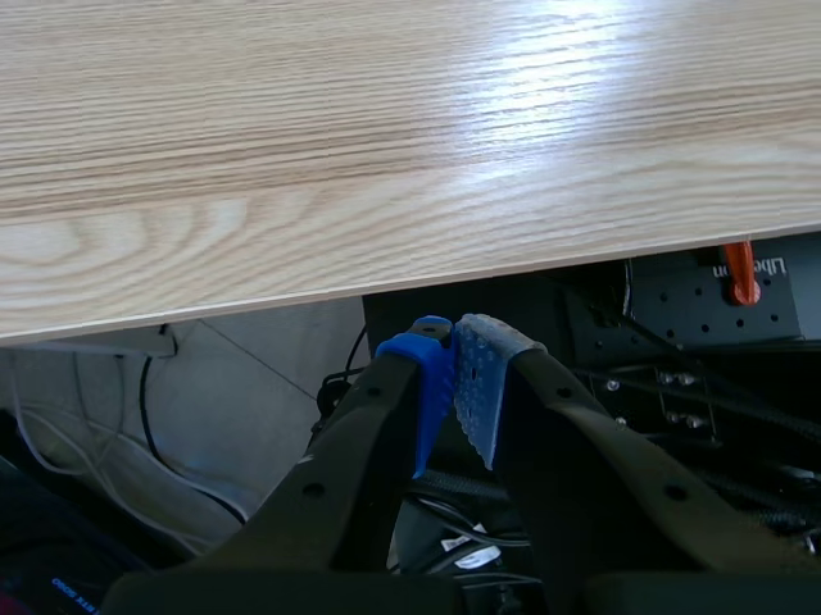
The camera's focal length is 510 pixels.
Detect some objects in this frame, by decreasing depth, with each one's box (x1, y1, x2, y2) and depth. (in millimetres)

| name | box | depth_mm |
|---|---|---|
| orange clamp handle | [724, 241, 761, 306] | 406 |
| black cable | [421, 541, 487, 574] | 366 |
| black cable | [409, 469, 509, 501] | 362 |
| black cable | [414, 495, 476, 528] | 361 |
| black cable | [405, 497, 530, 547] | 348 |

